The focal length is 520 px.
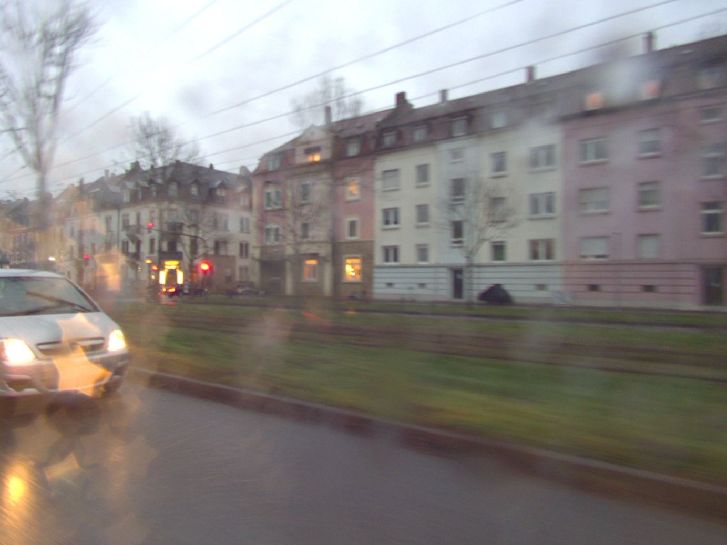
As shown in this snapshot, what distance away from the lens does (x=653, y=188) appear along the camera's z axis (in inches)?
1325

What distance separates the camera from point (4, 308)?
715 cm

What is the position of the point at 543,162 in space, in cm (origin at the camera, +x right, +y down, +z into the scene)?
(1208, -729, 3739)

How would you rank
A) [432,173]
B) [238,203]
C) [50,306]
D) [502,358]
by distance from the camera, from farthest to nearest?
[238,203]
[432,173]
[502,358]
[50,306]

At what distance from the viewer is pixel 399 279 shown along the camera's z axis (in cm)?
4322

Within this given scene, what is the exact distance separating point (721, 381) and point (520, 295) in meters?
31.3

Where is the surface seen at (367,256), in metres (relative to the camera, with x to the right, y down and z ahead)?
(0.27, -1.31, 45.09)

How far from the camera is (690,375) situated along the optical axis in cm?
706

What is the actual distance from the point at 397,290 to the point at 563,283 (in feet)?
41.3

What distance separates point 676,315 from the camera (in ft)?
88.3

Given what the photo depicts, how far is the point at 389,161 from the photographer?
44.1 metres

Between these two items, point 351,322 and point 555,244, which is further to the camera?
point 555,244

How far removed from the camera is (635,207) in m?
34.1

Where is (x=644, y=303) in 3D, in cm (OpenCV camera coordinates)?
(1656, 178, 3362)

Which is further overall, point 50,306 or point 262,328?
point 262,328

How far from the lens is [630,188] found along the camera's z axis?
1348 inches

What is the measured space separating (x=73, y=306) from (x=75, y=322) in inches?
19.8

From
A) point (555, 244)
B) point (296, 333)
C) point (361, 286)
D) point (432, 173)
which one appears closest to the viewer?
point (296, 333)

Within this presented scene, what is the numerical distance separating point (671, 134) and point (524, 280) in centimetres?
1182

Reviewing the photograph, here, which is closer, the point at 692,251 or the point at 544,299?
the point at 692,251

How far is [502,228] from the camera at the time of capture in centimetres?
3856

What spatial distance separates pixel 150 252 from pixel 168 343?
59.8 metres

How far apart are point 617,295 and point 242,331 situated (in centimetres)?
2817
